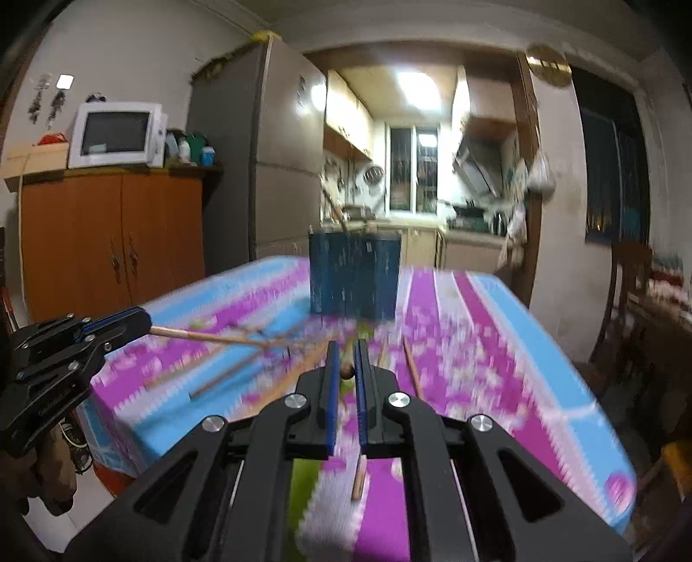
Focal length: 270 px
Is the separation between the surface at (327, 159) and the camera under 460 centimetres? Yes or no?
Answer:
Yes
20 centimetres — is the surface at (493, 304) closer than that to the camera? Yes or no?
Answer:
No
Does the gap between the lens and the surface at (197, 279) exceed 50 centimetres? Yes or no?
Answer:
Yes
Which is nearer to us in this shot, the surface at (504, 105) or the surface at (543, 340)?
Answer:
The surface at (543, 340)
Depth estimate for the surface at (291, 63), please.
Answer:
Roughly 94.5 centimetres
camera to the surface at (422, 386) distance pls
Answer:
Roughly 26.1 centimetres
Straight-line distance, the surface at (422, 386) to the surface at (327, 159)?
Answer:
Roughly 306.7 centimetres
